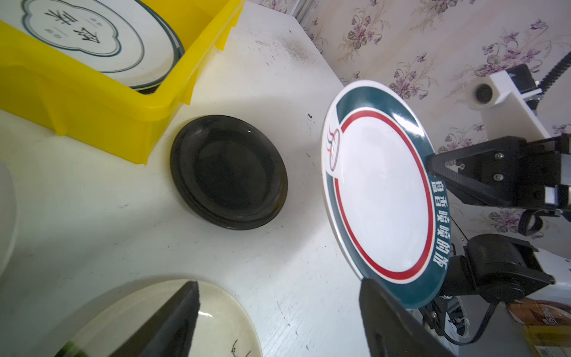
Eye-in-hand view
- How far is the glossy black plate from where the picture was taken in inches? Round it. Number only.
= 10
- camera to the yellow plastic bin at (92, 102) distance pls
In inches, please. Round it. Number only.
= 5
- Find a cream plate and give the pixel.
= (216, 321)
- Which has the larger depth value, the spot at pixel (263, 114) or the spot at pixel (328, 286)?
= spot at pixel (263, 114)
